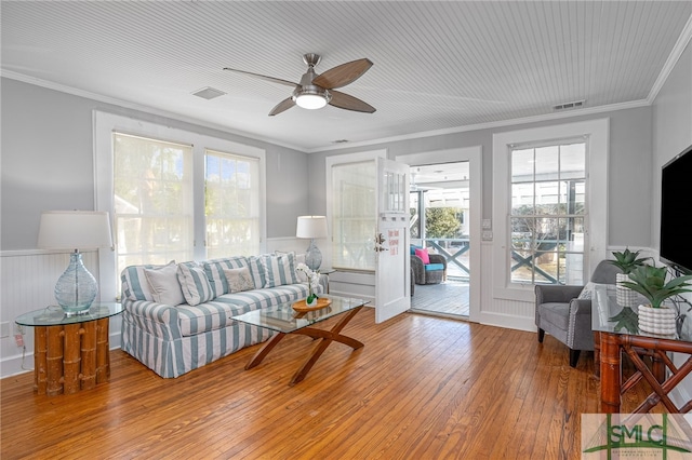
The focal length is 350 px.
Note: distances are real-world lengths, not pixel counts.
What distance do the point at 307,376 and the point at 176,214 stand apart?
7.89 ft

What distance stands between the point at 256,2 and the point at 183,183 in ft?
8.65

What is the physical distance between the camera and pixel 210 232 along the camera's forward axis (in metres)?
4.36

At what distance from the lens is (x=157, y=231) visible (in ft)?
12.6

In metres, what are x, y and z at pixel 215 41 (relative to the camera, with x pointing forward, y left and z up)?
(2.36, 0.87, 1.27)

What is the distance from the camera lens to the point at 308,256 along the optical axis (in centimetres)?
499

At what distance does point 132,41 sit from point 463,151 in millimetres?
3628

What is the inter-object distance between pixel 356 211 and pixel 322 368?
9.22ft

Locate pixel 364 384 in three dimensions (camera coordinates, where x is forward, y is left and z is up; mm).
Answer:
(2734, -147, -1207)

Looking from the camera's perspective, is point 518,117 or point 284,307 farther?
point 518,117

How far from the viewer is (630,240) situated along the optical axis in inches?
141

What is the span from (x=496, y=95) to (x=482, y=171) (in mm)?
1149

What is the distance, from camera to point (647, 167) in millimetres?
3469

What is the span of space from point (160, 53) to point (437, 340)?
357 cm

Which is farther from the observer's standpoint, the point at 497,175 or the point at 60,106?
the point at 497,175

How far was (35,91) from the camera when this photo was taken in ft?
9.72

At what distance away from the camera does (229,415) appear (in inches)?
91.0

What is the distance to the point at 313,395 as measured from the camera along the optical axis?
101 inches

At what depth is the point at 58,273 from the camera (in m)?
3.11

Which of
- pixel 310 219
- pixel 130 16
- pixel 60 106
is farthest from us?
pixel 310 219

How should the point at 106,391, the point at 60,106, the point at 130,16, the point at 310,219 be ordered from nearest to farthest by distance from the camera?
the point at 130,16
the point at 106,391
the point at 60,106
the point at 310,219

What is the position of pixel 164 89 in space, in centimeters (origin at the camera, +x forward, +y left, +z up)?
(317, 164, 127)
